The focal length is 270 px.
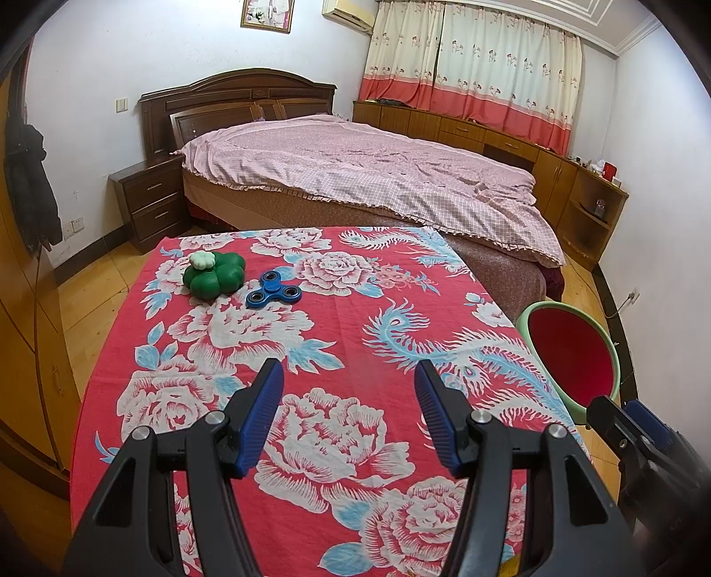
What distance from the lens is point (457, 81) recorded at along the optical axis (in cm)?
230.9

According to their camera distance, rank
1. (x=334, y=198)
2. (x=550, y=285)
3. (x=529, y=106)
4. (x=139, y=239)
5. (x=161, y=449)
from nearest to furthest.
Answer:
(x=161, y=449) → (x=550, y=285) → (x=334, y=198) → (x=139, y=239) → (x=529, y=106)

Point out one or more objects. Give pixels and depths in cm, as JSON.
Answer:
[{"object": "red floral tablecloth", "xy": [356, 320], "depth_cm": 32.9}, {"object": "blue fidget spinner", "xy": [272, 289], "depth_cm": 34.5}, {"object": "pink cover", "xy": [365, 173], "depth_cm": 95.1}, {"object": "green clover-shaped toy", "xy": [213, 273], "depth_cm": 33.2}, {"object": "dark nightstand", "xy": [149, 200], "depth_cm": 118.9}]

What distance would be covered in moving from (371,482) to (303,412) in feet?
0.291

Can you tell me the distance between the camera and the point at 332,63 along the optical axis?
2.208 m

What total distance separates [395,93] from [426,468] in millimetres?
3572

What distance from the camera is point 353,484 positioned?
0.184 meters

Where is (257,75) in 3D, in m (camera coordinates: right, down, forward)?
(-0.776, -1.786, 1.602)

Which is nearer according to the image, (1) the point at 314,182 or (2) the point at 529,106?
(1) the point at 314,182

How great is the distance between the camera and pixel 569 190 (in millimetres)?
1874

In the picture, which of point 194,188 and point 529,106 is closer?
point 194,188

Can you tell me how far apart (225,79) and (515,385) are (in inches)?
92.59

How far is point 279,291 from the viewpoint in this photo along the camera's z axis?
0.347m

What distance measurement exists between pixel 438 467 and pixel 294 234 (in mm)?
422

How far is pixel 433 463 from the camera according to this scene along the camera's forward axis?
0.656 ft

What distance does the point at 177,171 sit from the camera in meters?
1.260

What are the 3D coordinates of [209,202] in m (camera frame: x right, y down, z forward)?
(-0.769, -0.492, 1.265)

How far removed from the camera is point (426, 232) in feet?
1.746
